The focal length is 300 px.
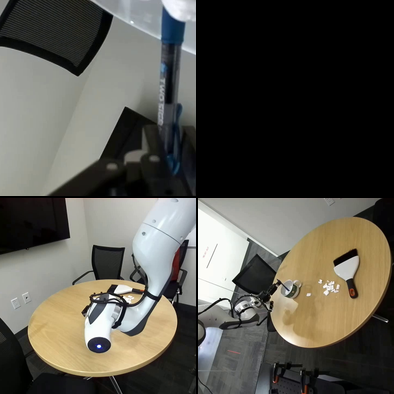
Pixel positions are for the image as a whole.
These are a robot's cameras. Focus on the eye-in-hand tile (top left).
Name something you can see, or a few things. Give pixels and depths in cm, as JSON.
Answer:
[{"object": "slim blue plastic pen", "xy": [170, 80], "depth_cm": 15.0}]

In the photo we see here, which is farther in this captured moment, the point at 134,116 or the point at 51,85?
the point at 51,85

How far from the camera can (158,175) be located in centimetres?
11.3

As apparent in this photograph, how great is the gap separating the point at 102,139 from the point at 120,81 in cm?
38.0

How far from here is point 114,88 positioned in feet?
6.083

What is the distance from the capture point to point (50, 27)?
109.7 cm

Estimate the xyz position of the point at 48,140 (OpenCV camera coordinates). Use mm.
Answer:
(-329, 285, 2006)

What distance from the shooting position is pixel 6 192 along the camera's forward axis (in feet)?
6.424

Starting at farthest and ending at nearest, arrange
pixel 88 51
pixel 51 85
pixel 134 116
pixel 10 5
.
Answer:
pixel 51 85
pixel 134 116
pixel 88 51
pixel 10 5

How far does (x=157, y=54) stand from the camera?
1.684 meters

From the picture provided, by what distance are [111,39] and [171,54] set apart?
1822 mm

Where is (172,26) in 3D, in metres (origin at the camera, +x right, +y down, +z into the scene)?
(0.036, -0.034, 0.142)

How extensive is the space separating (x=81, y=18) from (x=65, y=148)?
44.14 inches

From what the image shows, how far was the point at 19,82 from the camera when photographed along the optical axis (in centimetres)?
170.0

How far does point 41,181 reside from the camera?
2109 millimetres

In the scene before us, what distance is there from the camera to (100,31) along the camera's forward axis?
124.0 centimetres

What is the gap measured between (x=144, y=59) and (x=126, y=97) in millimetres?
246

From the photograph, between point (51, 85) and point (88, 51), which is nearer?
point (88, 51)
